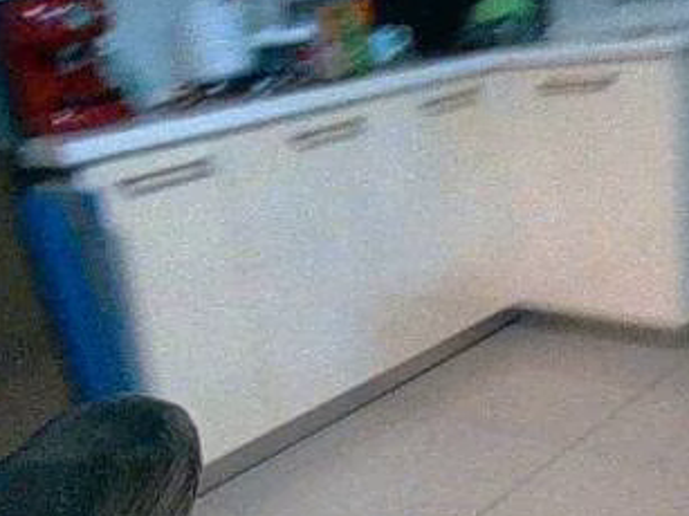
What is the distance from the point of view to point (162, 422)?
94 mm

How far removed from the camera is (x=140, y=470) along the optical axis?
84 mm

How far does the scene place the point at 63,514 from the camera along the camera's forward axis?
71 millimetres

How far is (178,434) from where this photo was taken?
0.097 meters
